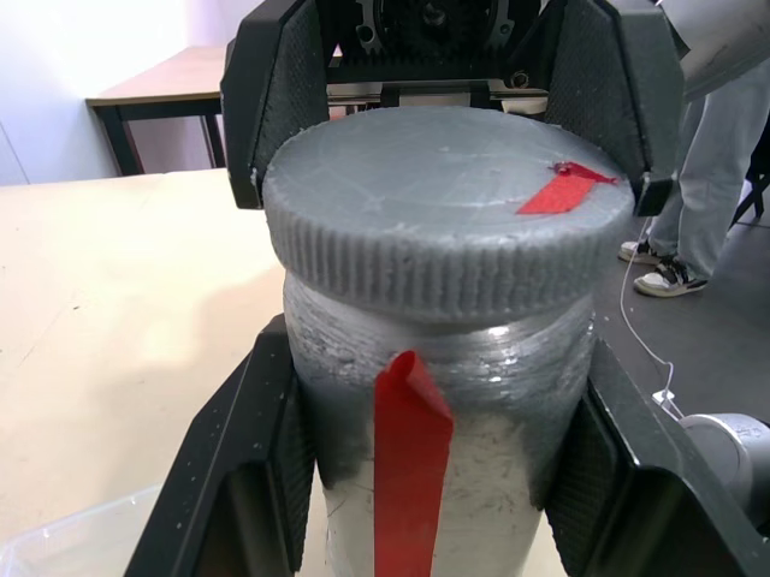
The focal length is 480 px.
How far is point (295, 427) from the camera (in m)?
0.07
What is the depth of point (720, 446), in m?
0.37
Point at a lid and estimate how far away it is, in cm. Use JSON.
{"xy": [404, 186], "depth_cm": 5.9}
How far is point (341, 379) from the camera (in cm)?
6.2
